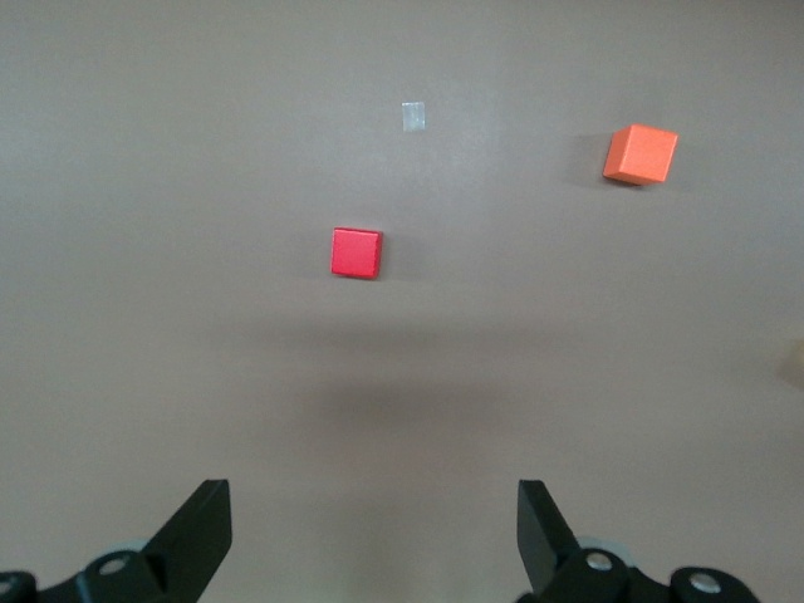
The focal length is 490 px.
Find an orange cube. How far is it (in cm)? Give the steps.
Position in the image: (641, 151)
Endpoints: (609, 147), (670, 162)
Size in the image = √((670 − 609)² + (162 − 147)²) = 63 px
Real size ≈ 6.3 cm
Depth = focal length × real size ÷ size in the image = 490 × 6.3 ÷ 63 = 49.0 cm
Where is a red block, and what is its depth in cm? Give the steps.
Position in the image: (356, 248)
Endpoints: (332, 250), (380, 256)
Size in the image = √((380 − 332)² + (256 − 250)²) = 48 px
Real size ≈ 5.1 cm
Depth = focal length × real size ÷ size in the image = 490 × 5.1 ÷ 48 = 52.1 cm
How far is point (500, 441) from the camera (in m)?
0.603
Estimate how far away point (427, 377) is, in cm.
59.1
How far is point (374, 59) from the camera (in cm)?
52.5
